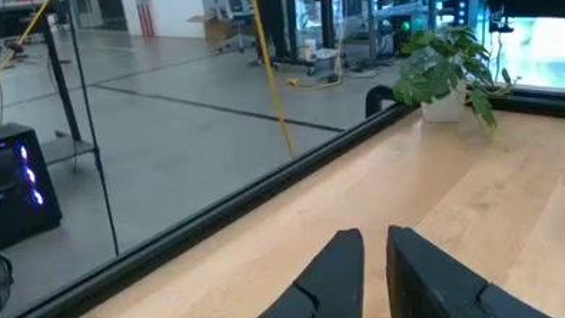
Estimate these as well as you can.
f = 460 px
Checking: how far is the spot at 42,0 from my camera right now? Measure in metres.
2.91
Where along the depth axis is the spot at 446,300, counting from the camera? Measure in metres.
0.07
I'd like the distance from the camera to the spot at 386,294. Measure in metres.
0.35
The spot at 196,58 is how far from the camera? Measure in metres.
5.35
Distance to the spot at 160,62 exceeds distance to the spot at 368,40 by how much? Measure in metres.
1.05
